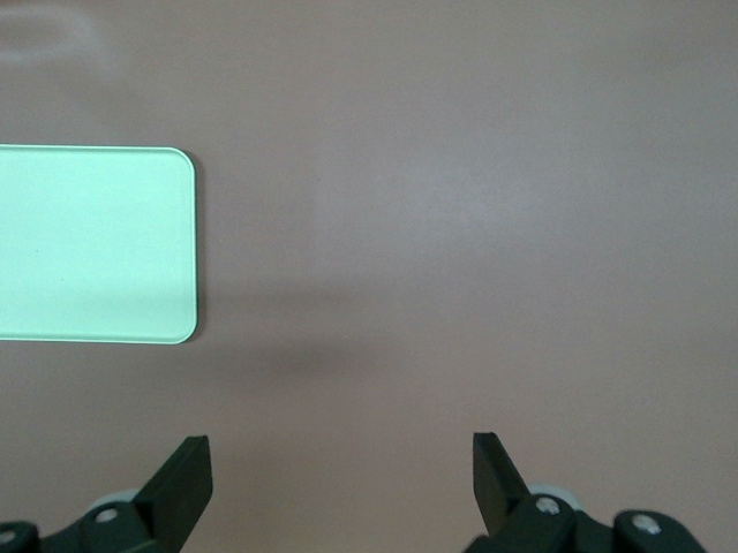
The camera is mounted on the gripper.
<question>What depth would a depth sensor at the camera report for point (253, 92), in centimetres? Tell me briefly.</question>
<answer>Somewhere near 58.3 cm.</answer>
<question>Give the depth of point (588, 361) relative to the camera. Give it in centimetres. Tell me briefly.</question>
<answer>60.5 cm from the camera.</answer>
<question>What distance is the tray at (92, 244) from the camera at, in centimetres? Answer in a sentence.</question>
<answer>It's roughly 60.5 cm from the lens.</answer>
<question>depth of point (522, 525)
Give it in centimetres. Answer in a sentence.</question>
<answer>It's 9.7 cm away.</answer>
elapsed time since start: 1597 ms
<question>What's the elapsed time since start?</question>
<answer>1597 ms</answer>
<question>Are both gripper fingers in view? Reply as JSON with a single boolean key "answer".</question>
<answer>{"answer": true}</answer>
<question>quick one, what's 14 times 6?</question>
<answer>14 times 6 is 84.</answer>
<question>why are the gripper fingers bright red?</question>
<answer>They're not red, they're black.</answer>
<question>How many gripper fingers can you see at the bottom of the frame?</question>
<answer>There are two gripper fingers.</answer>
